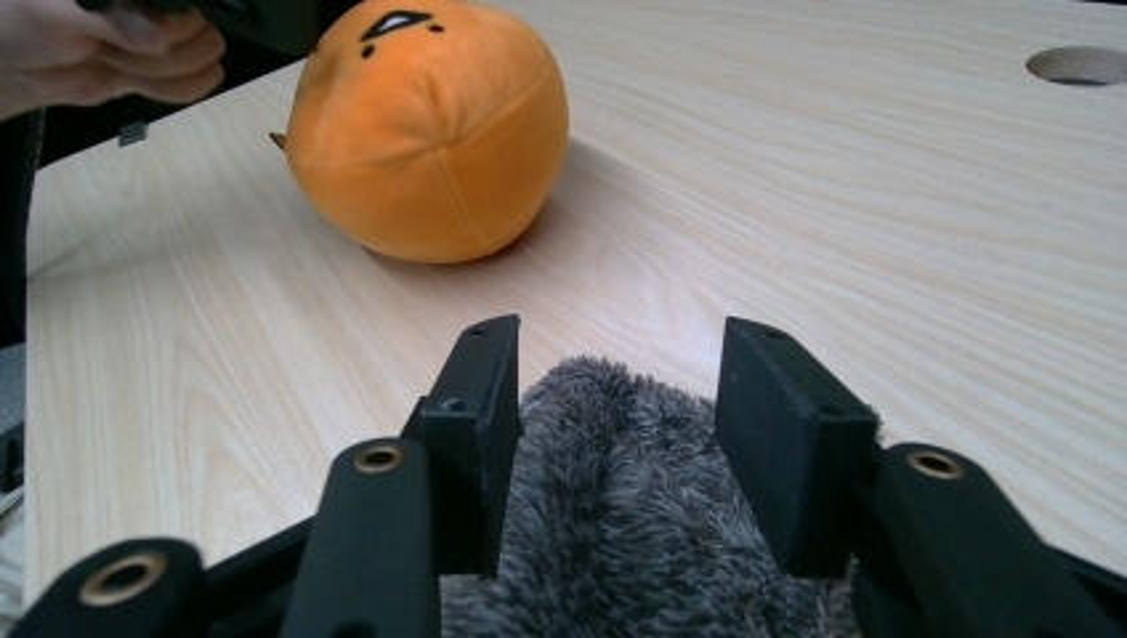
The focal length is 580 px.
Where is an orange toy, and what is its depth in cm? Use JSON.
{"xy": [429, 136], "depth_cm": 21.0}
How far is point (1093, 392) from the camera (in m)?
0.174
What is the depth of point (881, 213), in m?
0.250
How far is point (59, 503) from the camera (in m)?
0.222
